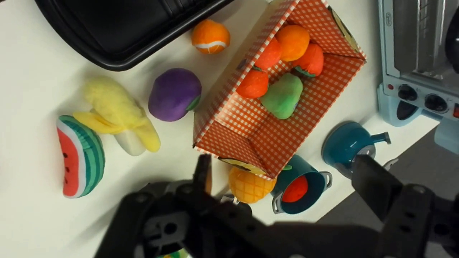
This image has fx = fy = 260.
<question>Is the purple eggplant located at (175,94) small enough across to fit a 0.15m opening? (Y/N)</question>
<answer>Y.</answer>
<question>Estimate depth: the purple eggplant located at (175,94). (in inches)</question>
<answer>14.4in.</answer>
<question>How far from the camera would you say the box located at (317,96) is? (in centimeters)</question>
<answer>46.6cm.</answer>
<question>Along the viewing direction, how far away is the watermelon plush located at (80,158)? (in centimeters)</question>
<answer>36.7cm.</answer>
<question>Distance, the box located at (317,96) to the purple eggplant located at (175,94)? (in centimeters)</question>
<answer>25.1cm.</answer>
